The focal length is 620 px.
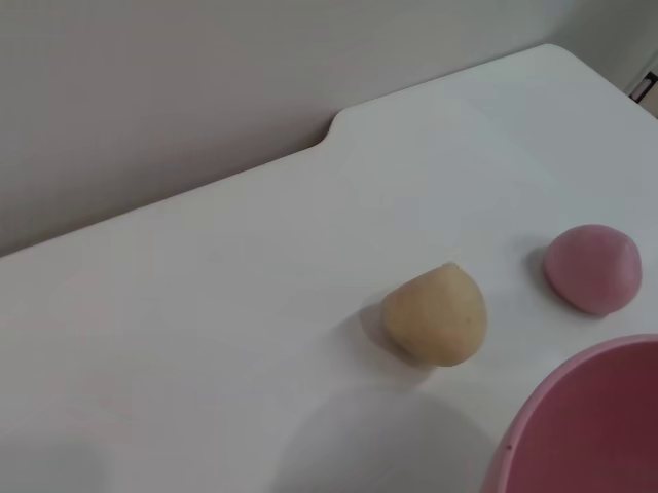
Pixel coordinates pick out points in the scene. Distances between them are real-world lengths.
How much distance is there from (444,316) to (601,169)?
0.336 metres

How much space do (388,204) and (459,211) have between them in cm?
6.0

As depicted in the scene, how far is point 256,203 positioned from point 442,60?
26.6 cm

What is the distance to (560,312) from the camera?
0.430 metres

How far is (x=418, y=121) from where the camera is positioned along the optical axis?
0.527 meters

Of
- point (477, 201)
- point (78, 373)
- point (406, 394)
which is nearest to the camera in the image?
point (78, 373)

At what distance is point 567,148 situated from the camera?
58.2 cm

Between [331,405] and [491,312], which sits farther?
[491,312]

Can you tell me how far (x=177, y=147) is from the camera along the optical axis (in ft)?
1.266

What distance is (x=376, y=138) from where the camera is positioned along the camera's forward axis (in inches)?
19.33

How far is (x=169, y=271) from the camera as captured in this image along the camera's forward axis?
1.125 feet

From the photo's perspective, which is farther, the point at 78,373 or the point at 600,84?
the point at 600,84

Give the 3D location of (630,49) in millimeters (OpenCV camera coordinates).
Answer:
(521, -337, 1068)

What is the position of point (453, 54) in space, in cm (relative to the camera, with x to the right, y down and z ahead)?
(12.0, -17.8, 57.6)

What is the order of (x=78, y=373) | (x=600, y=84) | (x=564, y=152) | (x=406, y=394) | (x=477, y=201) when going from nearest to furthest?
(x=78, y=373)
(x=406, y=394)
(x=477, y=201)
(x=564, y=152)
(x=600, y=84)

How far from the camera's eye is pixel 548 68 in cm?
68.6

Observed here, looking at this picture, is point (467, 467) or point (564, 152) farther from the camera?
point (564, 152)

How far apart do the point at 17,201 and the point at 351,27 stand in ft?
0.782

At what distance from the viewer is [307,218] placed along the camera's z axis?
40.7cm

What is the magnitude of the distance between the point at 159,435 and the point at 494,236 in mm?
282

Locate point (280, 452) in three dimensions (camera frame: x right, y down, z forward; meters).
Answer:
(-0.020, 0.096, 0.297)

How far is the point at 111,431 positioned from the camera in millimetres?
277

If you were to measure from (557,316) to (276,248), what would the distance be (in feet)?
0.649
